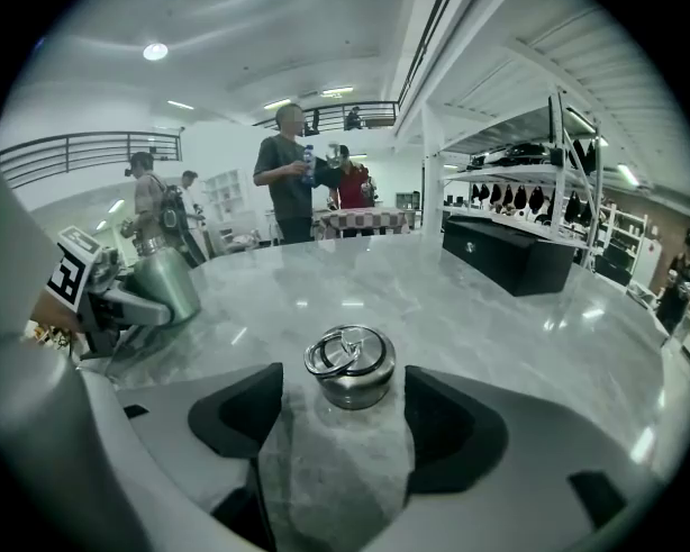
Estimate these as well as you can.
Prompt: Work out how far the spot at pixel 263,145 is from the camera's viewpoint. Reply in plain English.
Response: The distance between the camera and the spot at pixel 263,145 comes out to 83.6 cm.

Prompt: The spot at pixel 415,301 or the spot at pixel 269,296: which one is nearer the camera? Reply in plain English.
Response: In the comparison between the spot at pixel 415,301 and the spot at pixel 269,296, the closer to the camera is the spot at pixel 415,301.

Prompt: Judge whether the spot at pixel 312,133 lies more than 200 cm away from the camera. Yes or no?
Response: Yes.

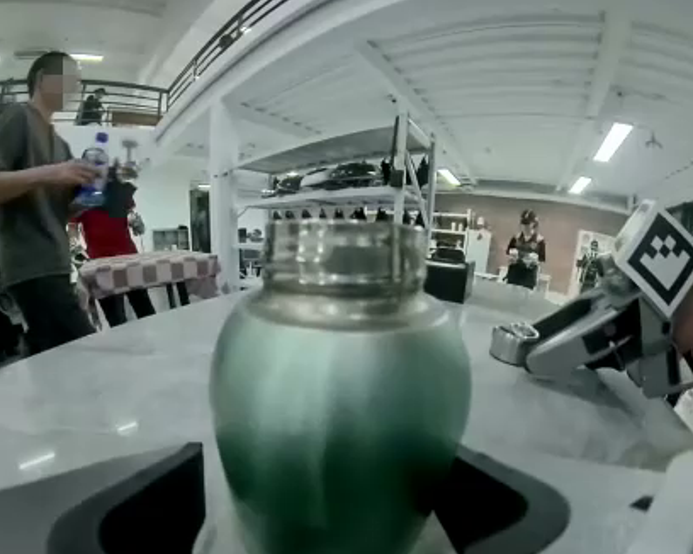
Prompt: Work out how far the spot at pixel 332,99 is from the camera's viewpoint. Reply in plain English.
Response: The distance between the camera and the spot at pixel 332,99 comes out to 308.5 cm.

Prompt: The spot at pixel 94,417 or the spot at pixel 481,395: which one is nearer the camera? Reply in plain English.
Response: In the comparison between the spot at pixel 94,417 and the spot at pixel 481,395, the closer to the camera is the spot at pixel 94,417.

Prompt: Judge whether the spot at pixel 479,412 lies more than 11 cm away from the camera. Yes or no?
Response: Yes.

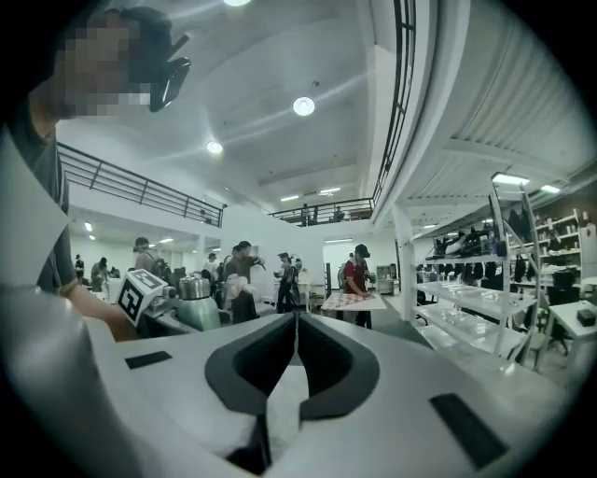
Prompt: Work out how far the spot at pixel 373,121 is from the camera's viewpoint. Reply in plain English.
Response: The distance between the camera and the spot at pixel 373,121 comes out to 290.6 cm.

Prompt: The spot at pixel 299,127 or the spot at pixel 412,289: which one is nearer the camera? Reply in plain English.
Response: In the comparison between the spot at pixel 299,127 and the spot at pixel 412,289, the closer to the camera is the spot at pixel 412,289.

Prompt: Judge whether the spot at pixel 220,129 lies more than 100 cm away from the camera. Yes or no?
Response: Yes.

